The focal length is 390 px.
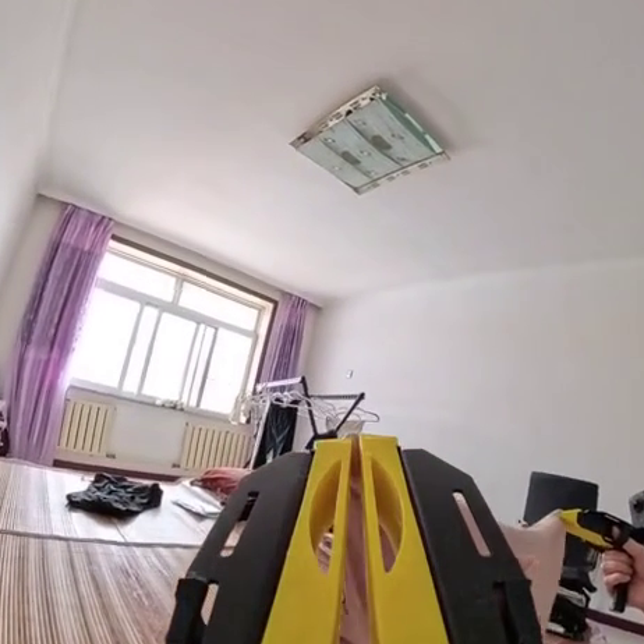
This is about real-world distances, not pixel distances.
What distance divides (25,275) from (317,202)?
361.1 centimetres

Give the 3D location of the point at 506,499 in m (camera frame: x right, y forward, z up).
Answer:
(1.834, 3.327, -1.659)

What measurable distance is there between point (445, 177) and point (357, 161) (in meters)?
0.754

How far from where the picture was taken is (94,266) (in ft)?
15.428

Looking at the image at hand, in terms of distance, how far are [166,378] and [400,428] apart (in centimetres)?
321.8

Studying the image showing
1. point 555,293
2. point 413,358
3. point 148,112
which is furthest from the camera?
point 413,358

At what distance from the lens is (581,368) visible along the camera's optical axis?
3330 mm

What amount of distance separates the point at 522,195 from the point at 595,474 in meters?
2.540

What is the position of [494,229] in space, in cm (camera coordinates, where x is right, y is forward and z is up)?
(163.6, 367.9, 97.6)

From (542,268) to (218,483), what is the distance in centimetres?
391.8

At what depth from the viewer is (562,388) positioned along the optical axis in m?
3.406

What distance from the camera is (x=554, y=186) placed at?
2.850 m

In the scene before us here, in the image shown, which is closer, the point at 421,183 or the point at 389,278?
the point at 421,183

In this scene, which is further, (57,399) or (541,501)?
(57,399)

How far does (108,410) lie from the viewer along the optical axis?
4686 mm

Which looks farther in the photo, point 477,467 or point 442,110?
point 477,467

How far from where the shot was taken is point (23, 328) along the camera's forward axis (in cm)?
411.3

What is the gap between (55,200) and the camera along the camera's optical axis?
4.508 metres

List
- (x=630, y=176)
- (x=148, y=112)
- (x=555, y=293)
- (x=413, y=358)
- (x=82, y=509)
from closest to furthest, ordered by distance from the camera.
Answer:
(x=82, y=509), (x=630, y=176), (x=148, y=112), (x=555, y=293), (x=413, y=358)

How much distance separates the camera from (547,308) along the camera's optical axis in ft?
12.578

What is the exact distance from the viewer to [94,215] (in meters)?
4.740

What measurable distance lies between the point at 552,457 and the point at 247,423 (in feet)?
13.552

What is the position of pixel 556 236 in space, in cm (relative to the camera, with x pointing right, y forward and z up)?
(219.9, 343.8, 94.5)
